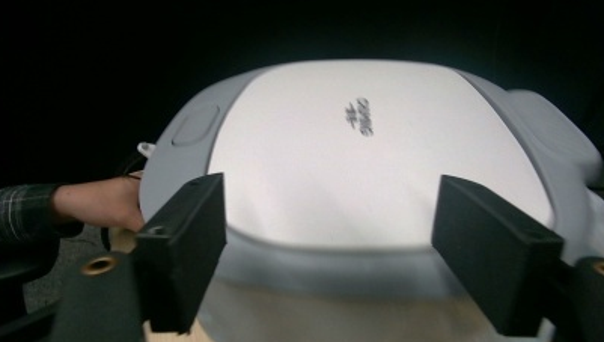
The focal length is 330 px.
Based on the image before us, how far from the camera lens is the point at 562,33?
1.223m

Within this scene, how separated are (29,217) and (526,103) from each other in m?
0.481

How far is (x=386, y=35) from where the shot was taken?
4.216 ft

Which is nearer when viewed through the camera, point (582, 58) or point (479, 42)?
point (582, 58)

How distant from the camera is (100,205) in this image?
37.4 cm

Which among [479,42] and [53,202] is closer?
[53,202]

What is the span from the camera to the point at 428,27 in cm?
132.5

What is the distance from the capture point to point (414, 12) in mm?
1260

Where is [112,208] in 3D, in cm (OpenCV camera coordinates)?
(-22.0, 4.4, 37.5)

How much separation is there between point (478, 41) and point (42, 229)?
163.1 centimetres

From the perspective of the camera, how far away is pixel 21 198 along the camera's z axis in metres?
0.368

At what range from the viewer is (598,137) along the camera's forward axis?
1.398 metres

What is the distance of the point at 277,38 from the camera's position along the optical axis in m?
1.151

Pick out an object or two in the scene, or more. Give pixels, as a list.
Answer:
- lid (356, 155)

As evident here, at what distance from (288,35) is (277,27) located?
49mm

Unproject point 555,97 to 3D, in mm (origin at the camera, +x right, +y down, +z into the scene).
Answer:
(1031, -301, 1337)

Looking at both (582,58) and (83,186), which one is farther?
(582,58)

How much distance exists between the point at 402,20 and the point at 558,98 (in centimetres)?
71.3
